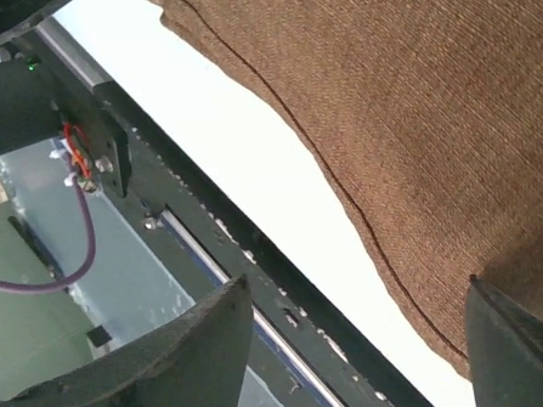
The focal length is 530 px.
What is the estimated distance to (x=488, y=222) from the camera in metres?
0.16

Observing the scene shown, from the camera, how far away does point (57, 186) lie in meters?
0.63

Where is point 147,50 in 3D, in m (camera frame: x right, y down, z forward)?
(-0.067, -0.085, 0.310)

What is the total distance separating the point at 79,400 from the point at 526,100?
124mm

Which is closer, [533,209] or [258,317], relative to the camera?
[533,209]

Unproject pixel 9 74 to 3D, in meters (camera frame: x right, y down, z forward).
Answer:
(-0.187, -0.093, 0.421)

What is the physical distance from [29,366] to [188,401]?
1.61 m

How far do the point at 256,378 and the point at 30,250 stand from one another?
67.6 cm

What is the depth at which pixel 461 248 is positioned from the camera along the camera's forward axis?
168mm

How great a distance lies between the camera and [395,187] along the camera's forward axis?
18.3 cm

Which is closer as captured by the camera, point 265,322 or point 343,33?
point 343,33

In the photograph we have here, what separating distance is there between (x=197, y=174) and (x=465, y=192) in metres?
0.21

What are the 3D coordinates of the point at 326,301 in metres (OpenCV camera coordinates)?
(0.031, 0.054, 0.287)

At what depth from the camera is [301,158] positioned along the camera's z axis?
0.780 ft

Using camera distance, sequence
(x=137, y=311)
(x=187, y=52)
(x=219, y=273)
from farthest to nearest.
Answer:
(x=137, y=311) → (x=219, y=273) → (x=187, y=52)

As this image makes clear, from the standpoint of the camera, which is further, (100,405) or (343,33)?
(343,33)

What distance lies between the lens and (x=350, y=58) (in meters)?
0.18

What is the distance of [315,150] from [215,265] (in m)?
0.18

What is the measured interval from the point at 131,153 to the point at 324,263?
0.20 meters

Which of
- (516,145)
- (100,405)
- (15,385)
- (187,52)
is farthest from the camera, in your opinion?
(15,385)

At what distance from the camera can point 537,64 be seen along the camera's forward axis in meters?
0.13

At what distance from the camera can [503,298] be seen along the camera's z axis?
117mm

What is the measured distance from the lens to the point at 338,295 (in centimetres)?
26.5
